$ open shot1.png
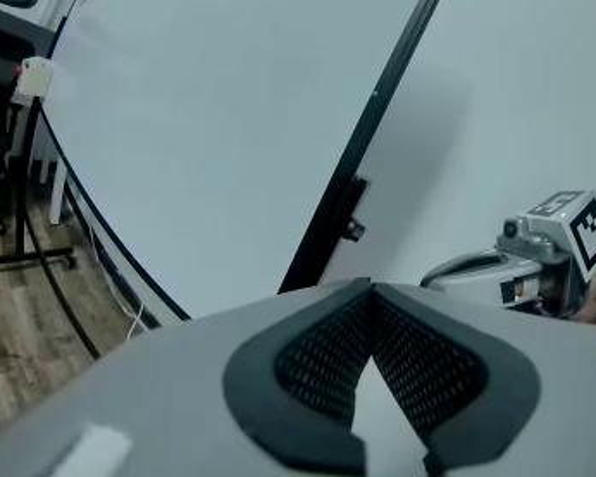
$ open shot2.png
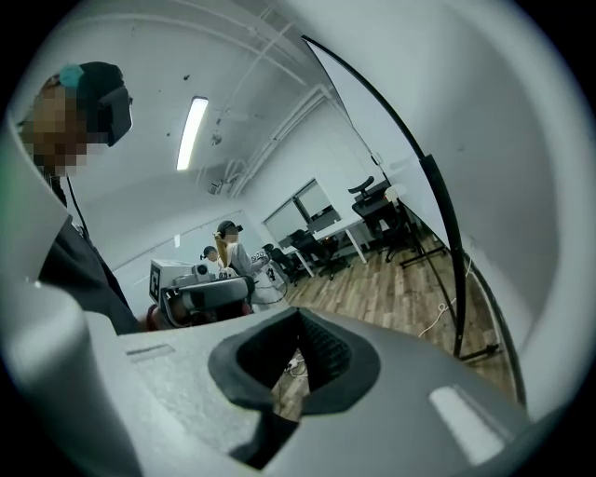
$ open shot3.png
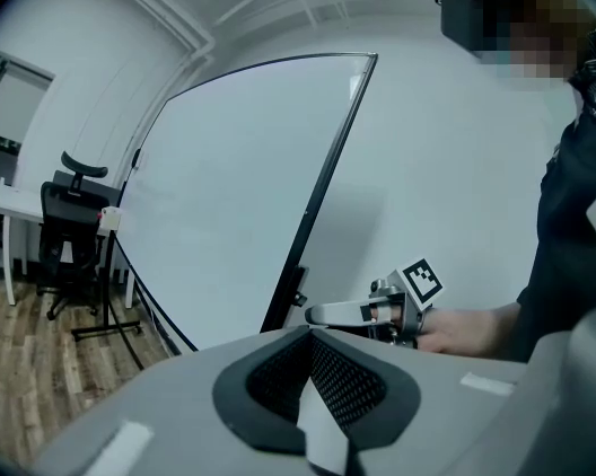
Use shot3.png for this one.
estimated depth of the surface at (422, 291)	18 centimeters
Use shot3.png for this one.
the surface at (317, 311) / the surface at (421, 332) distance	14 centimeters
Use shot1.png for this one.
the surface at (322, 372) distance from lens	9 centimeters
